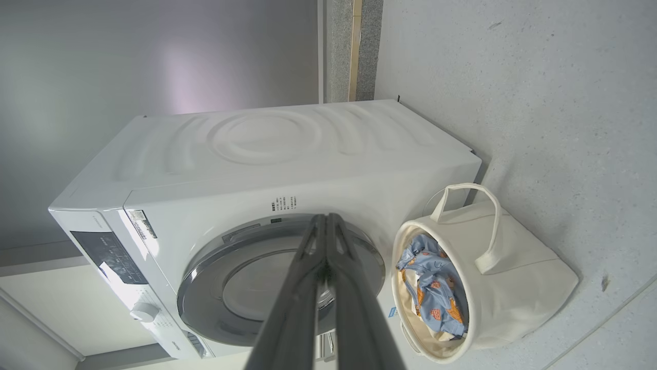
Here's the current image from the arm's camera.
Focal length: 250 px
camera to the surface at (47, 61) distance pls
94.1 centimetres.

closest to cam between the surface at (207, 327) and the surface at (579, 346)?
The surface at (579, 346).

Guess how far the surface at (146, 105) is from the lens.
111.7 centimetres.

I'd like the distance from the camera to the surface at (344, 186).
48.9 centimetres.

I'm trying to figure out if the surface at (392, 121) or the surface at (543, 236) is closer to the camera. Which?
The surface at (543, 236).

how far the surface at (579, 346) from the surface at (47, 61)
178.4 centimetres.

